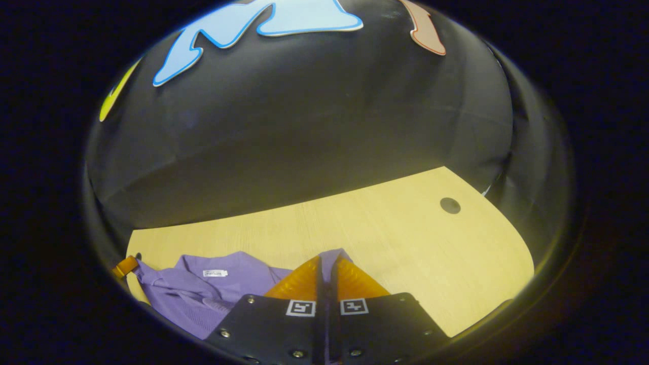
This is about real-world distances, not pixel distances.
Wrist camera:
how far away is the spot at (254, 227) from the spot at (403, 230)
around 27.5 cm
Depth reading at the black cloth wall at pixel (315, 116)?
around 21.9 cm
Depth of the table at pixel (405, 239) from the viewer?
around 23.5 cm
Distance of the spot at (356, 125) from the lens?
around 24.5 cm
